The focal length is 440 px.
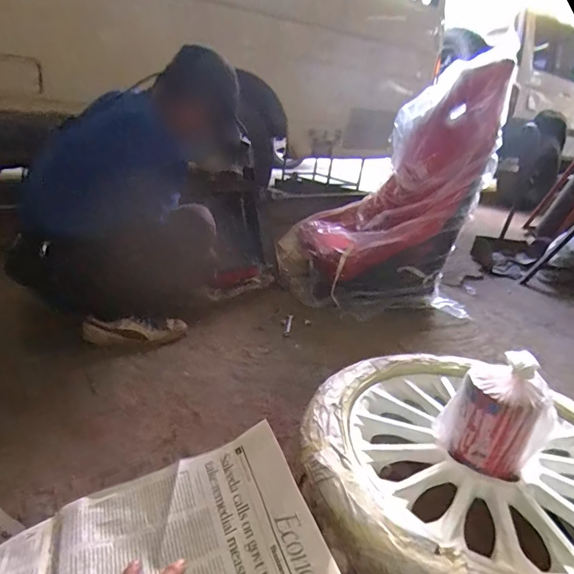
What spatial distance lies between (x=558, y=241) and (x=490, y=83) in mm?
1185

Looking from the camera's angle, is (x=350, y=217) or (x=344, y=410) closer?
(x=344, y=410)

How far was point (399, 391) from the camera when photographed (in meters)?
0.873

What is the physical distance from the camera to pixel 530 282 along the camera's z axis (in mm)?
2536

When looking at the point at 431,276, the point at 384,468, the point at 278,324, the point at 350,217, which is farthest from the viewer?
the point at 350,217

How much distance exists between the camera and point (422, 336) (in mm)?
1601

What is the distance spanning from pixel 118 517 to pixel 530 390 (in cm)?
58.1

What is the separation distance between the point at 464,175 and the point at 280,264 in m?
0.800

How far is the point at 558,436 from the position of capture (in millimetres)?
802

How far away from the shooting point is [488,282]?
2346 millimetres

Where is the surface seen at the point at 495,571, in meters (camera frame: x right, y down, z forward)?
(0.240, 0.326, 0.500)

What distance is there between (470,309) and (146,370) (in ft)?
4.487

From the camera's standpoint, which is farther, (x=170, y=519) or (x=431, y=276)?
(x=431, y=276)

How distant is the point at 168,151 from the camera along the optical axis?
130.5 cm

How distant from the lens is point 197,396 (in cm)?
109.5

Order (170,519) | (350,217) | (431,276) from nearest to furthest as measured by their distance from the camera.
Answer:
(170,519)
(431,276)
(350,217)

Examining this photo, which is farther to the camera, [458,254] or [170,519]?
[458,254]

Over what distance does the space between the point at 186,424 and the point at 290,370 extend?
1.228 ft

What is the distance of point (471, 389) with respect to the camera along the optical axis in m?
0.669

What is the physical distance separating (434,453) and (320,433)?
7.35 inches

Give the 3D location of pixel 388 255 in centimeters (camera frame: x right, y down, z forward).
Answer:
(38.7, -12.0, 166.2)

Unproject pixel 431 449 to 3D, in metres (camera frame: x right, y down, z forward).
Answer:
(0.233, 0.263, 0.704)

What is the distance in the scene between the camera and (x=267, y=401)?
1119mm
